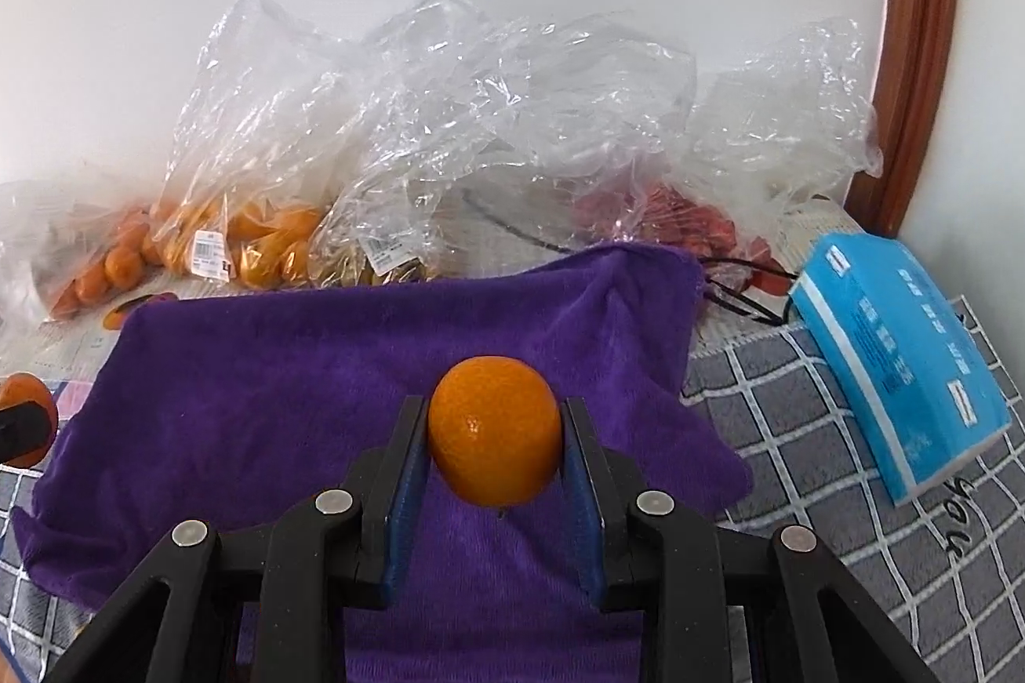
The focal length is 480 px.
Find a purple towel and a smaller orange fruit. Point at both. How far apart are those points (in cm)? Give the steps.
Purple towel: pixel (221, 411), depth ≈ 24.9 cm
Smaller orange fruit: pixel (496, 435), depth ≈ 10.0 cm
Difference across the image ≈ 16.9 cm
Depth difference = 24.9 − 10.0 = 14.9 cm
Distance = √(difference across the image² + depth difference²) = √(16.9² + 14.9²) = 22.5 cm
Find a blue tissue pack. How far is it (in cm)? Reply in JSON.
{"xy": [884, 354], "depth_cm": 18.8}
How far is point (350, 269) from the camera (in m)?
0.31
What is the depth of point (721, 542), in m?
0.07
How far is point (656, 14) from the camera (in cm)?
33.2
